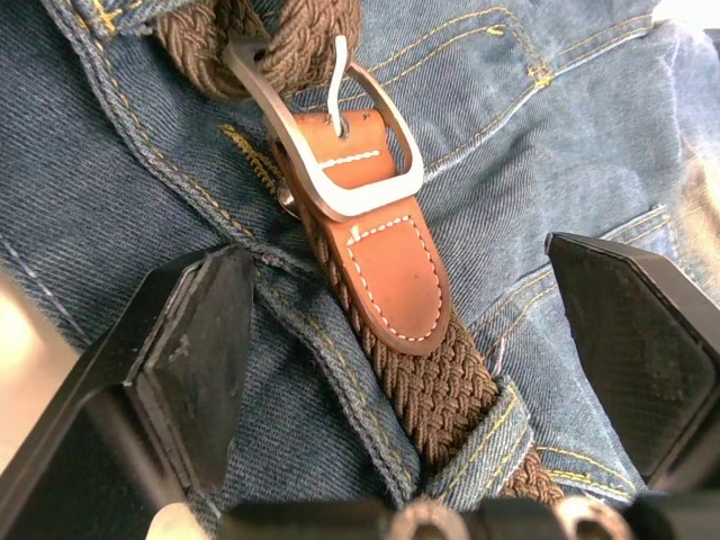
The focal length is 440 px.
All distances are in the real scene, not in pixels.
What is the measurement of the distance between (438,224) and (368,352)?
0.181ft

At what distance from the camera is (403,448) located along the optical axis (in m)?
0.094

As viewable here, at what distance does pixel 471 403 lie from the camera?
0.099m

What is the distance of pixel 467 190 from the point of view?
5.95 inches

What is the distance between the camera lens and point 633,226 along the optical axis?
22.3 cm

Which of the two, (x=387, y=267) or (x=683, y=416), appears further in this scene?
(x=387, y=267)

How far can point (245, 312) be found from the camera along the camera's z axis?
0.088m

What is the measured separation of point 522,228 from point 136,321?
0.428 ft

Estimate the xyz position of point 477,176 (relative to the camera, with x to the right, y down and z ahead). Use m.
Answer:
(0.041, -0.032, 0.157)

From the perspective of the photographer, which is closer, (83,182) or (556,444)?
(83,182)

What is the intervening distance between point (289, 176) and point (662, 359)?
0.076m

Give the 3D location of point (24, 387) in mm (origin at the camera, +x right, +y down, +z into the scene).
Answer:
(-64, 23, 82)

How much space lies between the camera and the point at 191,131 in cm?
10.2

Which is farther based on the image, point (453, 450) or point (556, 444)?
point (556, 444)

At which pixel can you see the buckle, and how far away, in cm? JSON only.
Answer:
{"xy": [367, 198], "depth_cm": 9.6}

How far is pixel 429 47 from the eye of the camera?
161mm

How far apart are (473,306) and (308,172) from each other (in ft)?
0.222

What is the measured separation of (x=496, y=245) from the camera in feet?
0.467
